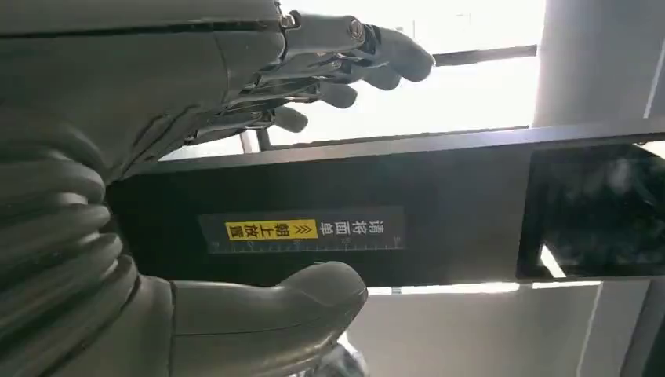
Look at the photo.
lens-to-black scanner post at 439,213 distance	288 mm
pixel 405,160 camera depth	272 mm
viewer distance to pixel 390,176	279 mm
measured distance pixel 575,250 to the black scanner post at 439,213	125 mm
